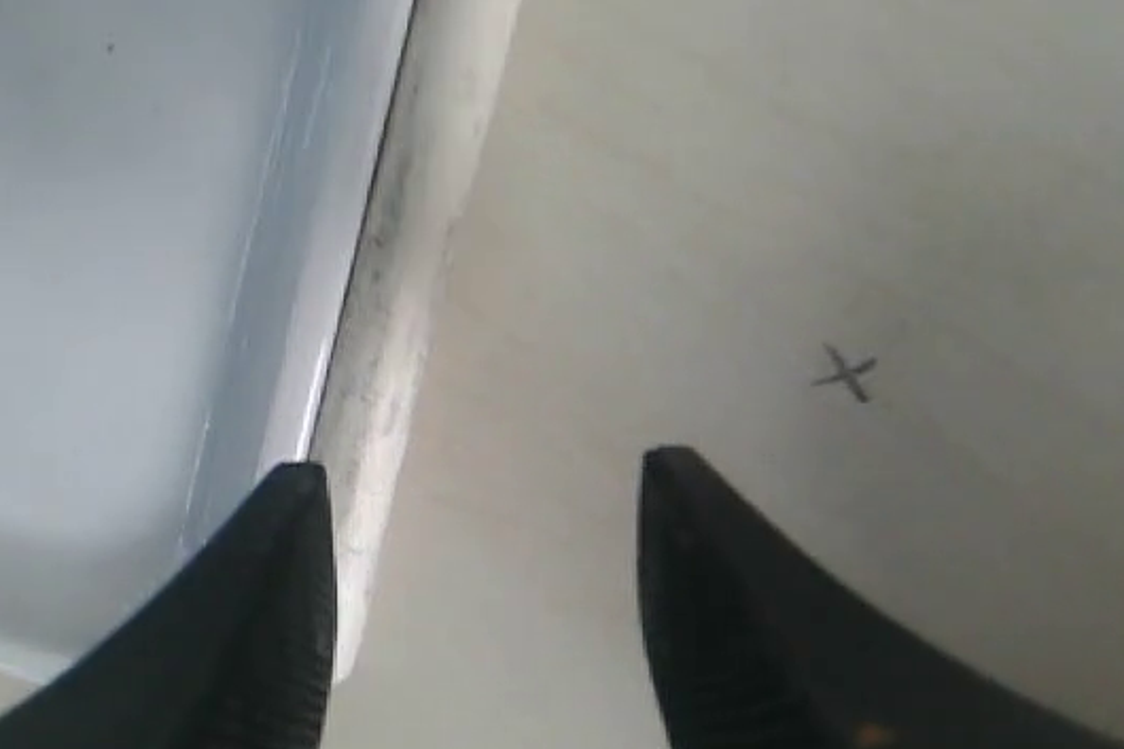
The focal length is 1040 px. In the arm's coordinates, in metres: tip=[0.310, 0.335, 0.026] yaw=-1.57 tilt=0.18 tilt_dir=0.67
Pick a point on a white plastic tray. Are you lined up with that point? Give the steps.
White plastic tray: pixel (100, 9)
Spot straight below the gripper: (507, 388)
Error right in the picture ≈ -0.067 m
Error up in the picture ≈ 0.058 m
Picture right, in the arm's axes = (cos(yaw), sin(yaw)) = (cos(-1.57), sin(-1.57)) = (0.001, -1.000)
Picture up, in the arm's axes = (-sin(yaw), cos(yaw)) = (1.000, 0.001)
Move = error right · picture right + error up · picture up = -0.067 · (0.001, -1.000) + 0.058 · (1.000, 0.001) = (0.058, 0.067) m
Goal = tip + move = (0.310, 0.335) + (0.058, 0.067) = (0.368, 0.402) m
Distance to move = √(0.058² + 0.067²) = 0.089 m
Lined up (within 0.02 m)? 0.089 ≥ 0.02, so no
